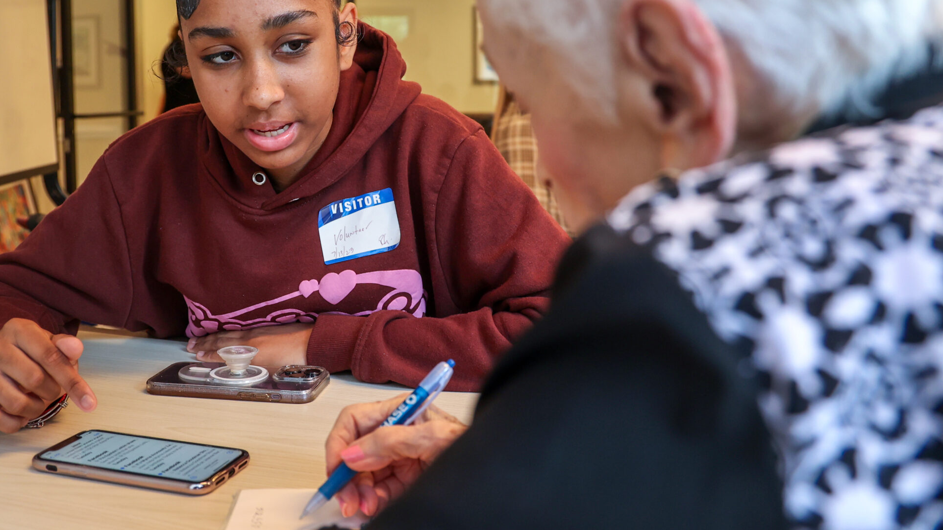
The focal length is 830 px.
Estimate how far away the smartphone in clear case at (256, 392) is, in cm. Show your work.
Edges: (148, 378), (326, 386)
Real size ~ 21.9 cm
Size in pixels = sqrt((326 - 148)**2 + (386 - 378)**2) = 178 px
Depth = focal length * real size / size in pixels = 830 * 21.9 / 178 = 102.1 cm
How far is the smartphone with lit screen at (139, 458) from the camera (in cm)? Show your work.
Edges: (46, 449), (235, 473)
Real size ~ 18.4 cm
Size in pixels = sqrt((235 - 46)**2 + (473 - 449)**2) = 191 px
Depth = focal length * real size / size in pixels = 830 * 18.4 / 191 = 80.0 cm
